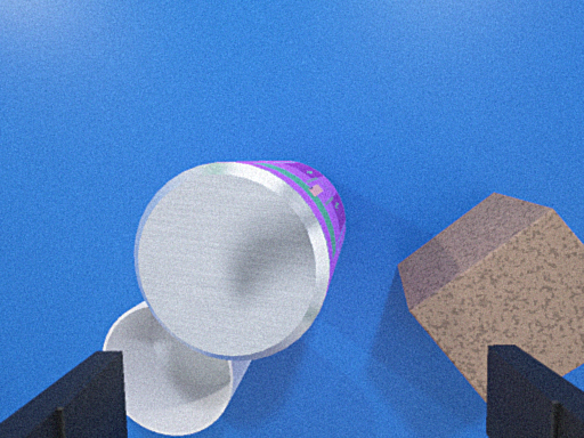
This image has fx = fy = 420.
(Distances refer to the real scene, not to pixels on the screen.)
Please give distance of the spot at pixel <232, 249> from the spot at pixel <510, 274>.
10.7 centimetres
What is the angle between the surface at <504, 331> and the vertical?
90°
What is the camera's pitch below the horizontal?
77°
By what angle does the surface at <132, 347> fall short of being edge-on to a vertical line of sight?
1°
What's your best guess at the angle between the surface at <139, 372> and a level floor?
89°
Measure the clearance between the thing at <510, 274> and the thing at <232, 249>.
3.4 centimetres
